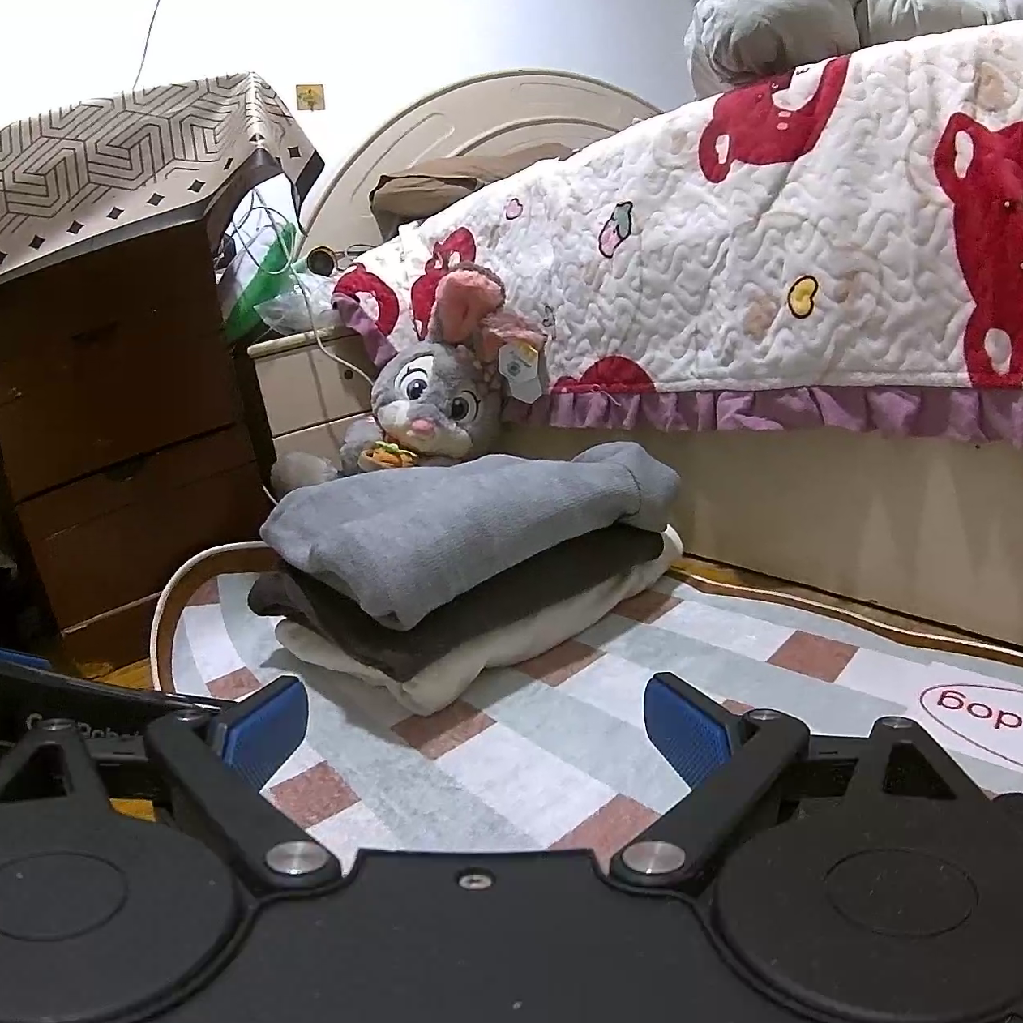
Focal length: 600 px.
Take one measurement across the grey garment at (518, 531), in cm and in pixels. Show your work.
True size ~ 39.1 cm
Edges: (290, 564), (667, 510)
Size in the image = sqrt((667 - 290)**2 + (564 - 510)**2) = 381 px
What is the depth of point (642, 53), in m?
1.653
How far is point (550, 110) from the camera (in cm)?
140.4
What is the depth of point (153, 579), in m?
0.779
